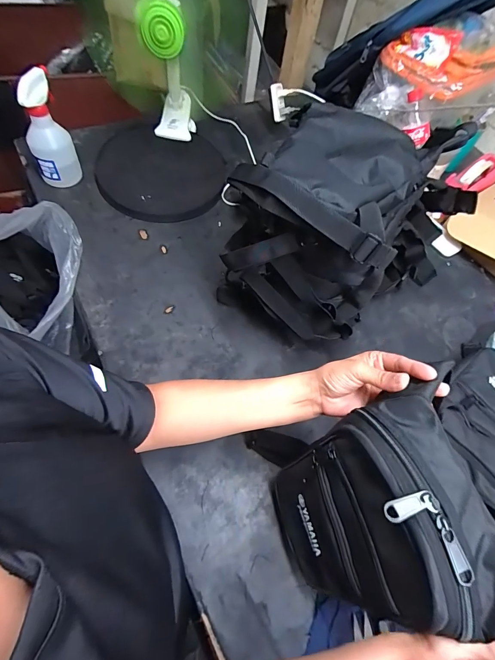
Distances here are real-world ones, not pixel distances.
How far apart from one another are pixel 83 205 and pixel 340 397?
2.075ft

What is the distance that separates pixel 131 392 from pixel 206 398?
0.085 m

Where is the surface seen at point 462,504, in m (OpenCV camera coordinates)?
(0.167, 0.136, 0.253)

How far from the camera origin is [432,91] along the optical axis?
71.2 centimetres

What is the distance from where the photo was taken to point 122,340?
1.803ft

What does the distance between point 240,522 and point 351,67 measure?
1.068 metres

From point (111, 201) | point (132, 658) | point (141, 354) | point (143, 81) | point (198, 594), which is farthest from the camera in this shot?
point (143, 81)

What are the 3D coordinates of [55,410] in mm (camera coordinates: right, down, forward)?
(-147, 61, 248)

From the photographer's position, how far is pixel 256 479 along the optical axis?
0.478 m

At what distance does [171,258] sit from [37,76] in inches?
14.56

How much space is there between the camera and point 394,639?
268 millimetres

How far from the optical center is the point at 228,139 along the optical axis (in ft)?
2.987

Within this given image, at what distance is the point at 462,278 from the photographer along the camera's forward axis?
2.427 feet

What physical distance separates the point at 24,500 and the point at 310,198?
361 millimetres

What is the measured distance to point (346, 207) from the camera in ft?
1.175

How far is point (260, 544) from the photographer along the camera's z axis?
17.20 inches

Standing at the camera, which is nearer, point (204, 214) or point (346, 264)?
point (346, 264)

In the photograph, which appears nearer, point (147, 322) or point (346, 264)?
point (346, 264)

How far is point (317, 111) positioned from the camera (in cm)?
47.3

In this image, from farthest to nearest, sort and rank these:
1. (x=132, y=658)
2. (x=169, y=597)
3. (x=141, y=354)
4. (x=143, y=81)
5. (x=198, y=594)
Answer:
(x=143, y=81) > (x=141, y=354) > (x=198, y=594) > (x=169, y=597) > (x=132, y=658)

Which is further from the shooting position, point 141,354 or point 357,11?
point 357,11

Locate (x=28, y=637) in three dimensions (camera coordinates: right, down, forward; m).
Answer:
(-0.103, 0.145, 0.152)

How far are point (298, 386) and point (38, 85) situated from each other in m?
0.671
